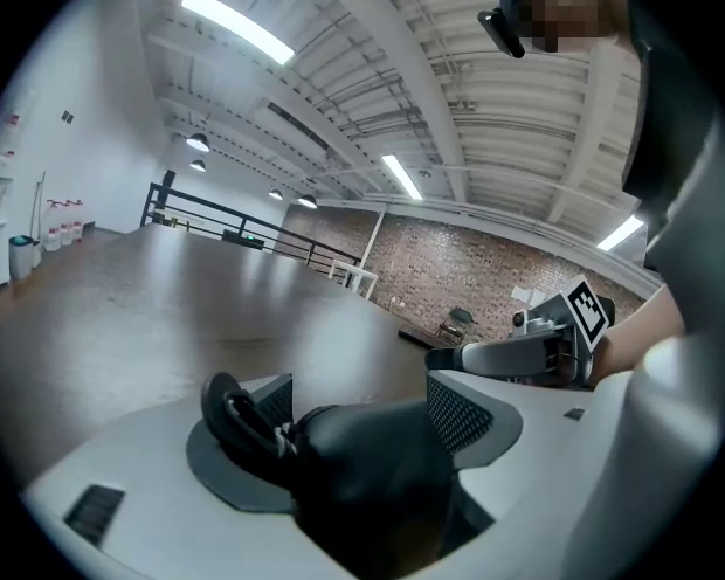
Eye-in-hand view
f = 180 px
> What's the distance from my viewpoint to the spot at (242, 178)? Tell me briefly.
14.5 ft or so.
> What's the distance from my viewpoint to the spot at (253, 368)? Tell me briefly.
0.6 ft or so.
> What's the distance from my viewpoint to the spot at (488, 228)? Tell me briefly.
10.1 ft or so.
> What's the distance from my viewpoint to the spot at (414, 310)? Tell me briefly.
12.8 ft or so.
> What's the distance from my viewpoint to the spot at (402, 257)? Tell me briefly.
13.8 ft or so.
